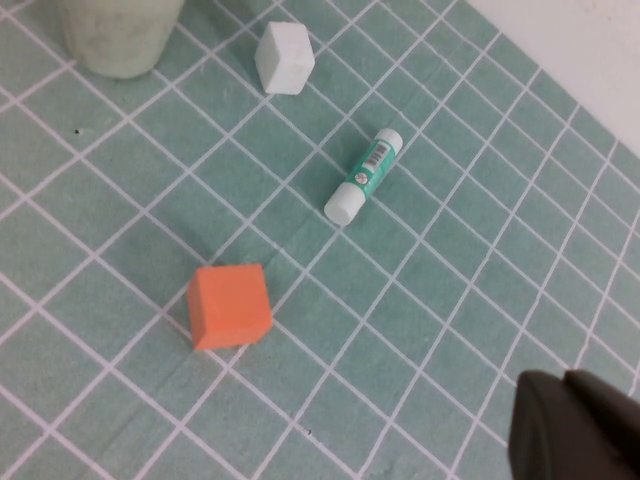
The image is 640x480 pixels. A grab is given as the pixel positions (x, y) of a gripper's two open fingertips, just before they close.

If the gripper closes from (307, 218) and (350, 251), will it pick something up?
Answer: No

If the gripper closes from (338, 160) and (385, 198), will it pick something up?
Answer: Yes

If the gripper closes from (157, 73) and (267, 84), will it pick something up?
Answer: No

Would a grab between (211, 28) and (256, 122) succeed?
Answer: No

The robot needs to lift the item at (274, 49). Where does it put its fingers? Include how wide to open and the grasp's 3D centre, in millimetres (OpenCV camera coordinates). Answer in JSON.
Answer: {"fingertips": [[234, 51], [320, 81]], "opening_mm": 64, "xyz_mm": [-24, -127, 423]}

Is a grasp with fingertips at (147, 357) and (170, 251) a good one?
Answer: No

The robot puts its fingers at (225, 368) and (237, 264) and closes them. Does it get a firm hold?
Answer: Yes

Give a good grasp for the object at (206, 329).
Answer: [[201, 249], [240, 383]]

